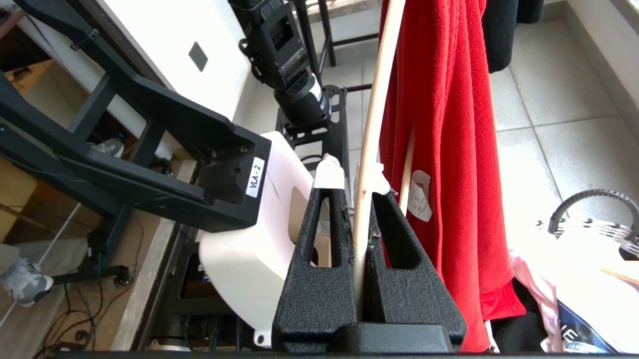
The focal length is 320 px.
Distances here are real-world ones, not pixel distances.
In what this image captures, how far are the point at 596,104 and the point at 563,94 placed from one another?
10.7 centimetres

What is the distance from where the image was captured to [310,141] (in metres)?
0.64

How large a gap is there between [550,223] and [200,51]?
4.511 feet

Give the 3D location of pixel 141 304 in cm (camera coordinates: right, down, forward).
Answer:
(-63.2, 44.1, 112.8)

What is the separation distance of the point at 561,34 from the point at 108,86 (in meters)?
1.72

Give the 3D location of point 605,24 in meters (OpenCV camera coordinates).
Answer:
(0.988, -0.540, 1.116)

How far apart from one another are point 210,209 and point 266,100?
1527 mm

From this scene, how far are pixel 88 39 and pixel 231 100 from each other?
4.559 feet

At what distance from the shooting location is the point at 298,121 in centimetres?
64.4

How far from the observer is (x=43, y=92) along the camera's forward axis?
1.56 metres

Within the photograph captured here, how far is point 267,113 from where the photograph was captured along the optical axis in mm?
1626

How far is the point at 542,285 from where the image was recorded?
555 millimetres

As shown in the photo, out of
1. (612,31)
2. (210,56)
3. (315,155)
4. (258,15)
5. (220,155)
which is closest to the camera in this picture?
(220,155)

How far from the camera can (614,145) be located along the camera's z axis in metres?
1.02

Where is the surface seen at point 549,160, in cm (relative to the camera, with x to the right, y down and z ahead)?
(75.2, -6.3, 105.8)

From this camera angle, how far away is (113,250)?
4.269ft

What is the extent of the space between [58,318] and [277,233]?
4.518ft

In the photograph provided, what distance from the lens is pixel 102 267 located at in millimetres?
1168

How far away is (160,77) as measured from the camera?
1163 millimetres

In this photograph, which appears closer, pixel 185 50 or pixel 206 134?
pixel 206 134

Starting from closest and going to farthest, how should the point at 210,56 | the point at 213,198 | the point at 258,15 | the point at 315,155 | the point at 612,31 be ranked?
1. the point at 213,198
2. the point at 258,15
3. the point at 315,155
4. the point at 612,31
5. the point at 210,56

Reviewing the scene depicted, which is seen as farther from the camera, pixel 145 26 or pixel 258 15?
pixel 145 26

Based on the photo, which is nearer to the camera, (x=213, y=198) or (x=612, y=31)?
(x=213, y=198)
